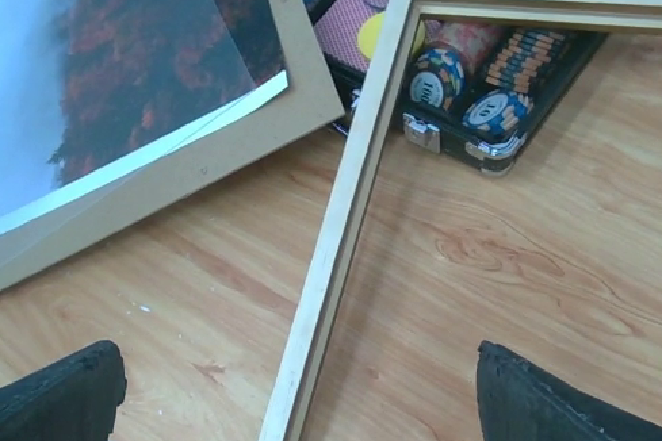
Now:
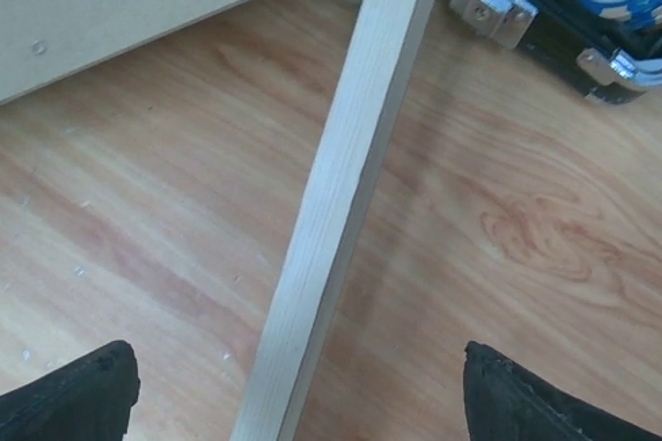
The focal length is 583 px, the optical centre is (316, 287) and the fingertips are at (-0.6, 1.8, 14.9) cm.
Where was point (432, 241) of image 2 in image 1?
[408, 257]
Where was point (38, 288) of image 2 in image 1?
[189, 300]
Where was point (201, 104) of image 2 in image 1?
[279, 199]
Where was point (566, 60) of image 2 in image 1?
[463, 152]
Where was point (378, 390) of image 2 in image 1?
[379, 341]
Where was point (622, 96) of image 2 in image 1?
[498, 167]
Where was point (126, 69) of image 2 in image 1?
[240, 187]
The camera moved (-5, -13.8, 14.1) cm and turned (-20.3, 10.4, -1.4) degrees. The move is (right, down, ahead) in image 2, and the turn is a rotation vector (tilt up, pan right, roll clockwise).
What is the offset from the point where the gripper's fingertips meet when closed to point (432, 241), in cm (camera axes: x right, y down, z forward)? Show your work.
Match in image 1: (408, 257)
Lens distortion: small
Without the rotation = (408, 257) rotated by (20.3, -10.4, 1.4) degrees = (307, 39)
Parallax in y = 39 - 241 = -202 px
Pixels from centre = 39 - 287 = -248 px
Depth = (focal length · move down - pixels from centre · move ahead) / parallax = (583 · (-13.8) - (-248) · 14.1) / (-202) = (-8045.4 - (-3496.8)) / (-202) = -4548.6 / (-202) = 22.5 cm
Right of the camera = (x - centre x) · depth / focal length = (432 - 316) · 22.5 / 583 = 4.5 cm
Down from the camera = (y - centre y) · depth / focal length = (241 - 287) · 22.5 / 583 = -1.8 cm
Offset = (right, down, depth) - fingertips = (4.5, -1.8, 22.5) - (-0.6, 1.8, 14.9) = (5.1, -3.6, 7.6) cm
Is that point where the fingertips would close? no
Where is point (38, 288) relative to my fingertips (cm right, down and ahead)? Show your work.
Match in image 1: (189, 300)
Lens distortion: small
Without the rotation = (189, 300) rotated by (20.3, -10.4, 1.4) degrees = (62, 74)
Parallax in y = 74 - 288 = -214 px
Pixels from centre = 74 - 287 = -213 px
Depth = (focal length · move down - pixels from centre · move ahead) / parallax = (583 · (-13.8) - (-213) · 14.1) / (-214) = (-8045.4 - (-3003.3)) / (-214) = -5042.1 / (-214) = 23.6 cm
Right of the camera = (x - centre x) · depth / focal length = (38 - 316) · 23.6 / 583 = -11.3 cm
Down from the camera = (y - centre y) · depth / focal length = (288 - 287) · 23.6 / 583 = 0.0 cm
Offset = (right, down, depth) - fingertips = (-11.3, 0.0, 23.6) - (-0.6, 1.8, 14.9) = (-10.7, -1.8, 8.7) cm
Is that point where the fingertips would close? no
